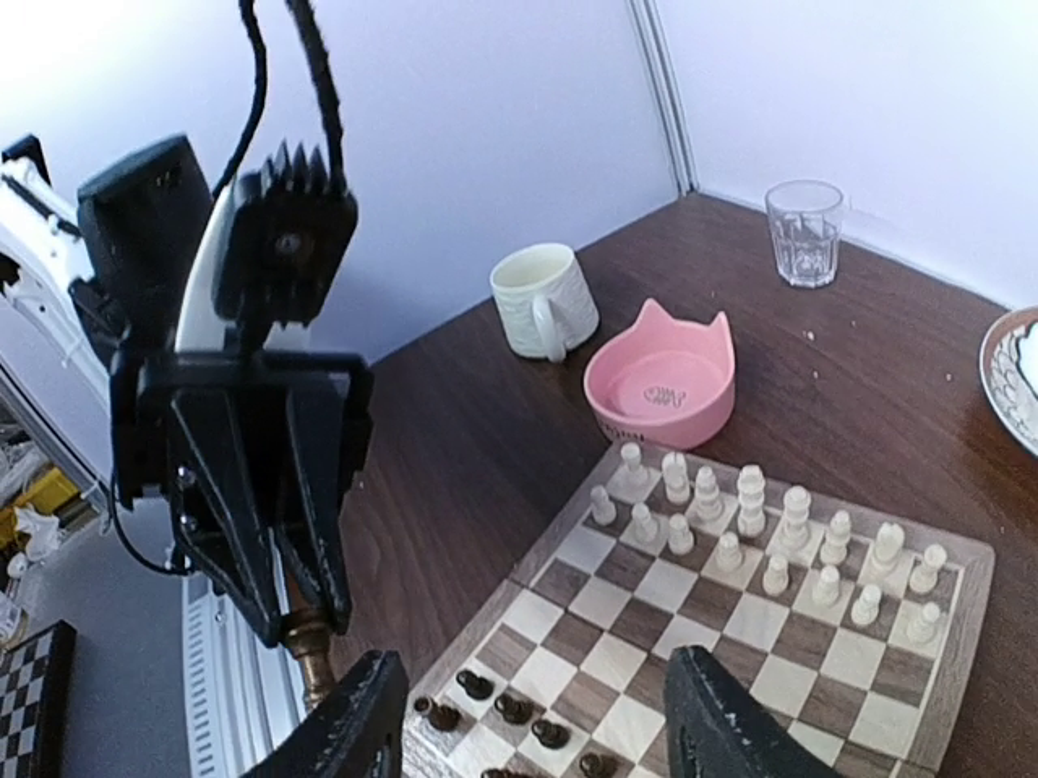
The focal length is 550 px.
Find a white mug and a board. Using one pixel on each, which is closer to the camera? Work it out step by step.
White mug: at (542, 295), depth ≈ 52.0 cm
Board: at (581, 628), depth ≈ 30.8 cm
Compare the depths: 30.8 < 52.0
Answer: board
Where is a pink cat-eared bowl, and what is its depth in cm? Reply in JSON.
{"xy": [660, 380], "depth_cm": 47.5}
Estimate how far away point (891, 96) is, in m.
0.425
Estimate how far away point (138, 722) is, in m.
0.346
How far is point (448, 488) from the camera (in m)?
0.472
